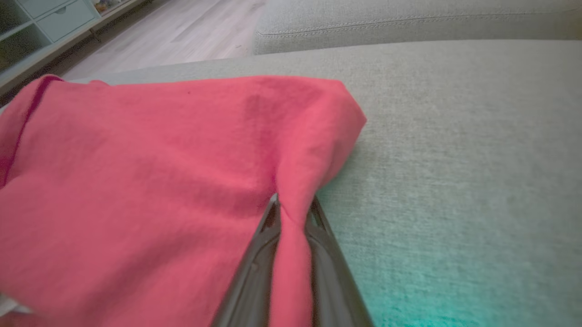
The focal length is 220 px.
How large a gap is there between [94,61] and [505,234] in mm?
2217

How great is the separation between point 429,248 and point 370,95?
10.7 centimetres

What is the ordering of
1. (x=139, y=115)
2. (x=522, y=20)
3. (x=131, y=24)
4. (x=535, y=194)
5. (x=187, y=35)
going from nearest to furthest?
(x=535, y=194) → (x=139, y=115) → (x=522, y=20) → (x=187, y=35) → (x=131, y=24)

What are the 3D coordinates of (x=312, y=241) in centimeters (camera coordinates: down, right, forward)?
(2.0, 0.7, 7.4)

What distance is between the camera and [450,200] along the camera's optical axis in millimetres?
96

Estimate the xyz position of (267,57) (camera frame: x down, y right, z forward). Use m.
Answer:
(-0.135, -0.025, 0.241)

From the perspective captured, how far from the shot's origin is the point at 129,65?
4.340ft

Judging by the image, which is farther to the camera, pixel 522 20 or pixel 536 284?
pixel 522 20

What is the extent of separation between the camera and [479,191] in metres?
0.096

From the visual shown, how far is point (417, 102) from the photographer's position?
139 millimetres

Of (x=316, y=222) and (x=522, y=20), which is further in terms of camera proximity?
(x=522, y=20)

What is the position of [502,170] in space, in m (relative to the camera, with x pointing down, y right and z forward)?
(-0.005, 0.098, 0.101)

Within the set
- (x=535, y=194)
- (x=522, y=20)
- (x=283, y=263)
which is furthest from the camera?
(x=522, y=20)

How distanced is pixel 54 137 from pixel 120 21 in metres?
2.942

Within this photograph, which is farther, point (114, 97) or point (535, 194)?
point (114, 97)

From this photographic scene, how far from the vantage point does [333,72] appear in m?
0.183

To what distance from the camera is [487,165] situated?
4.06 inches

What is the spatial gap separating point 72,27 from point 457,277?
2397mm

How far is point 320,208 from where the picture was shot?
86 millimetres

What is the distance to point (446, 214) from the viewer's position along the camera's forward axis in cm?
9.3

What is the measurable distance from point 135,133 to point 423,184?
141 mm

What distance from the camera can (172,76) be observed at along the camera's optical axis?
0.246 meters

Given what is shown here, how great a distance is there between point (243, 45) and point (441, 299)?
1.391 m
